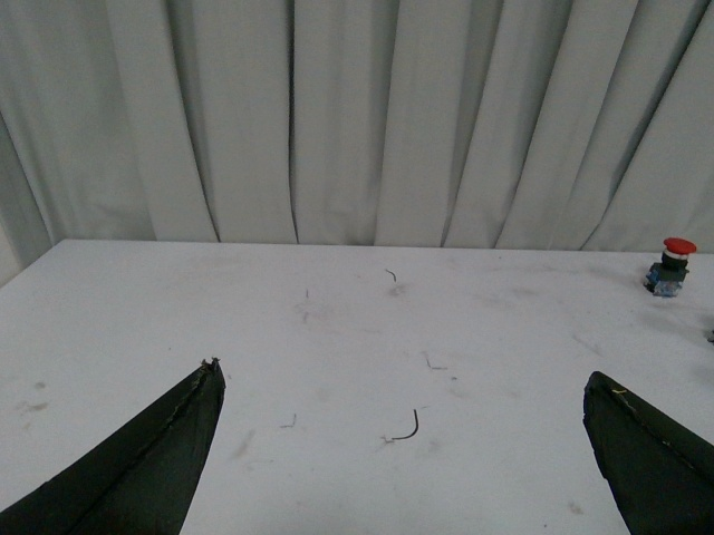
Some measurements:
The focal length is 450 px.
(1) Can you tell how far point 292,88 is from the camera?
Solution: 567mm
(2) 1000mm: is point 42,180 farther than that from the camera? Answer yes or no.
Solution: no
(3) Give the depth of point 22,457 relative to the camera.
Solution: 365mm
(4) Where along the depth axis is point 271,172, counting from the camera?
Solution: 620mm
